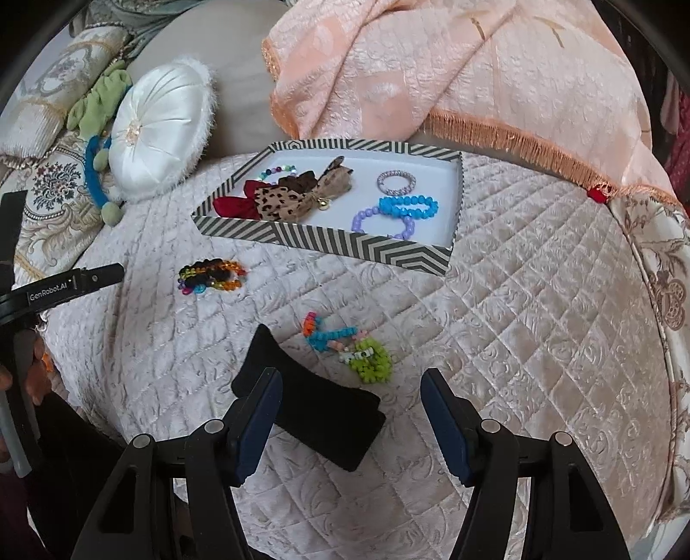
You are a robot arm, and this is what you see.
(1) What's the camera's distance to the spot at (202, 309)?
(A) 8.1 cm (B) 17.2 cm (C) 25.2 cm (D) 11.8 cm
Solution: (C)
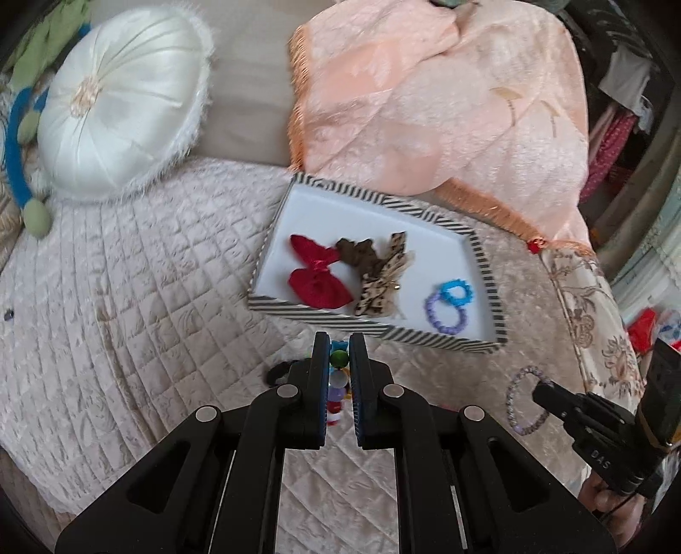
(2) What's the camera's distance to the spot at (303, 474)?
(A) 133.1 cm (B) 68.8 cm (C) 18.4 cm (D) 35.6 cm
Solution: (C)
